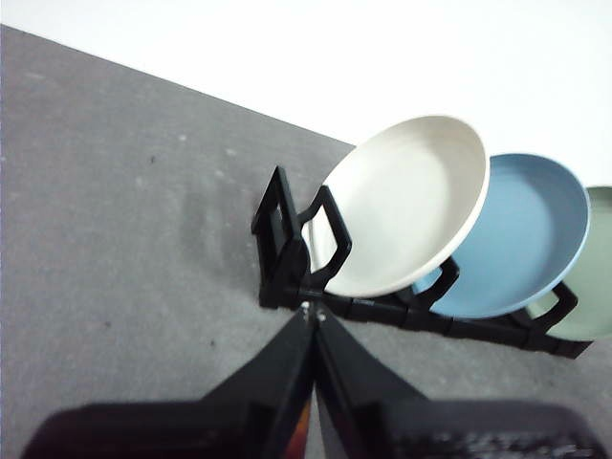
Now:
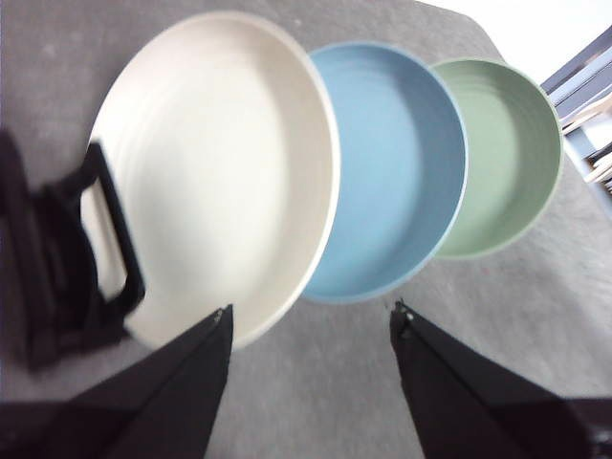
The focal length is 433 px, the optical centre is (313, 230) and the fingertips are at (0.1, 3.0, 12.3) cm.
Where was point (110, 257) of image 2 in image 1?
[323, 251]
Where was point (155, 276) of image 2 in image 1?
[348, 267]
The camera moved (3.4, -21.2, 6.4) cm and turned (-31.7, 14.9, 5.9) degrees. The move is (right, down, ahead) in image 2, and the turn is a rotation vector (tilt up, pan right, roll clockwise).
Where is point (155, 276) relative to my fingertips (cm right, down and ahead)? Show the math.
Match in image 1: (348, 267)
Lens distortion: small
With the camera's turn undone = (348, 267) rotated by (31.7, -14.9, -5.9) degrees = (219, 11)
Disparity in y = 11 − 276 = -265 px
Pixels from centre = 11 − 230 = -219 px
Depth = (focal length × move down − pixels from centre × move ahead) / disparity = (433 × (-21.2) − (-219) × 6.4) / (-265) = (-9179.6 − (-1401.6)) / (-265) = -7778 / (-265) = 29.4 cm
Right of the camera = (x − centre x) × depth / focal length = (155 − 313) × 29.4 / 433 = -10.7 cm
Down from the camera = (y − centre y) × depth / focal length = (276 − 230) × 29.4 / 433 = 3.1 cm
From the fingertips = (right, down, depth) − fingertips = (-10.7, 3.1, 29.4) − (0.1, 3.0, 12.3) = (-10.8, 0.1, 17.1) cm
Is that point where the fingertips would close? no
